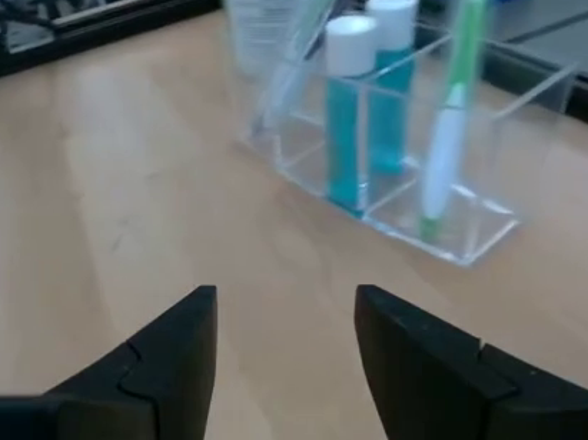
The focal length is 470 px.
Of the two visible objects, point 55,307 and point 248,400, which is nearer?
point 248,400

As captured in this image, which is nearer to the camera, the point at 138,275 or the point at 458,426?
the point at 458,426

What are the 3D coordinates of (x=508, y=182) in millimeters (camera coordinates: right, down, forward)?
(117, -21, 270)

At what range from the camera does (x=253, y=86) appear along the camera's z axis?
39.8 cm

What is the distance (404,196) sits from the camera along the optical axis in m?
0.251

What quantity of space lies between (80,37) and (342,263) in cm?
45.4

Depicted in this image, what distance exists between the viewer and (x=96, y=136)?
364 millimetres

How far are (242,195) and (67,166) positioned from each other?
5.79 inches

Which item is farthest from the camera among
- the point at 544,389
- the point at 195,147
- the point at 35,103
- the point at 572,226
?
the point at 35,103

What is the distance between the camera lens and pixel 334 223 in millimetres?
258

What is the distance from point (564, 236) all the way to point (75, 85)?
0.437 m

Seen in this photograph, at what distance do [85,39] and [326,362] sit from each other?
1.620 ft

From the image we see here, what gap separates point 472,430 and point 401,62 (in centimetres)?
19.3

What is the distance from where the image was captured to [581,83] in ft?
1.011

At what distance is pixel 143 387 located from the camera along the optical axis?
5.9cm

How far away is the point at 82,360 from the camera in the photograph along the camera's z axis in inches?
7.93

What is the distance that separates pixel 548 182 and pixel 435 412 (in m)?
0.230

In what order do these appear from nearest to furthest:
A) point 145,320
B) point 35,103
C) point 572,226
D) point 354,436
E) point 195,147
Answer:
point 354,436, point 145,320, point 572,226, point 195,147, point 35,103

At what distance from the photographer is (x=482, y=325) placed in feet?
0.661

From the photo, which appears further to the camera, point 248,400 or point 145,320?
point 145,320

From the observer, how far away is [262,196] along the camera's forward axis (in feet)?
0.924

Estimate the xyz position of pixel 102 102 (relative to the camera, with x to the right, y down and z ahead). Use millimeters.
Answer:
(-177, -109, 411)

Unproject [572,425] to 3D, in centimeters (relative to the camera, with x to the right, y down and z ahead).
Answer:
(2.7, 2.0, 4.9)
